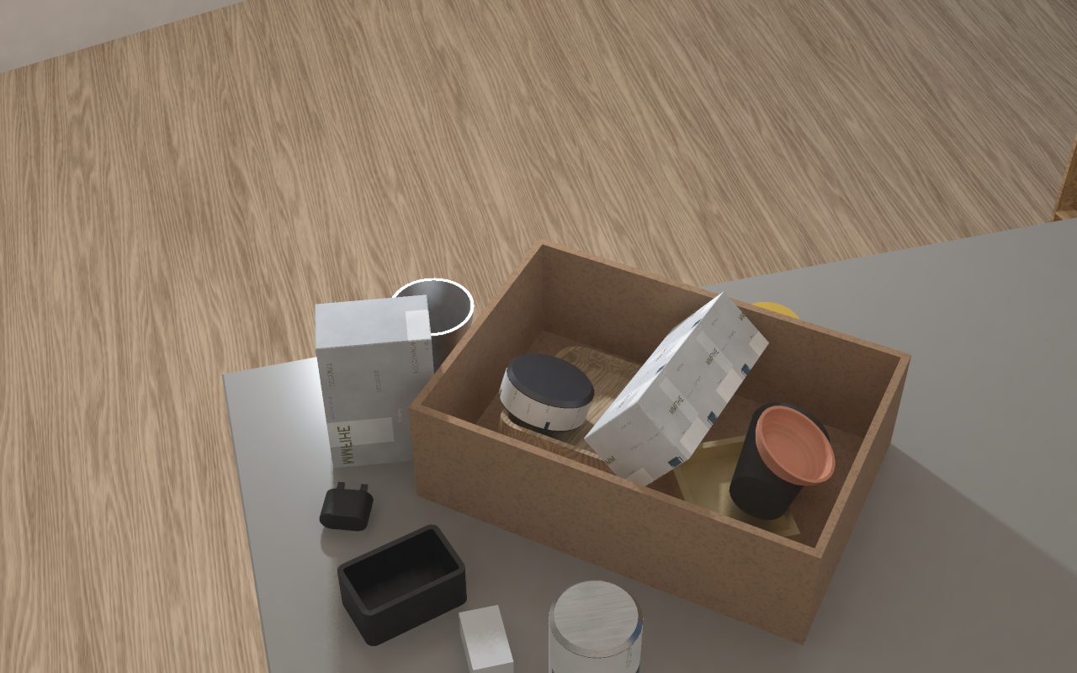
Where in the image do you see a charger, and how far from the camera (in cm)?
(347, 508), 135.5 cm

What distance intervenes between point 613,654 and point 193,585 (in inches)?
58.55

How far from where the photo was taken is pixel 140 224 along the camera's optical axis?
10.377 ft

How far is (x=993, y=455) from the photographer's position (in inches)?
56.24

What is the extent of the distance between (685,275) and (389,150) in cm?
76.7

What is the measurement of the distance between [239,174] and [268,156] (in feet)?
0.282

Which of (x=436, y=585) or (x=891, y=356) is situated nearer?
(x=436, y=585)

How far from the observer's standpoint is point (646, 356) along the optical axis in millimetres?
1507

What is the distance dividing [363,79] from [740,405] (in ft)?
7.469

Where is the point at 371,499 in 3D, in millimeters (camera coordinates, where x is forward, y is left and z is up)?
(1371, 154, -150)

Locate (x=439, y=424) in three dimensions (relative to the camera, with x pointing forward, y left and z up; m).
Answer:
(1.307, 0.087, -0.077)

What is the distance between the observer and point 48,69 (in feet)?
11.779

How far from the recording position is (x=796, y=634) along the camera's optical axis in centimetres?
126.7

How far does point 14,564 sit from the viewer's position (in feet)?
8.234

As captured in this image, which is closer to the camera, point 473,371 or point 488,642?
point 488,642

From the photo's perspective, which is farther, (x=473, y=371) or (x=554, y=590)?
(x=473, y=371)

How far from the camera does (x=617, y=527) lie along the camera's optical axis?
128.5 centimetres

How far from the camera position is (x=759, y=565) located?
1230 millimetres
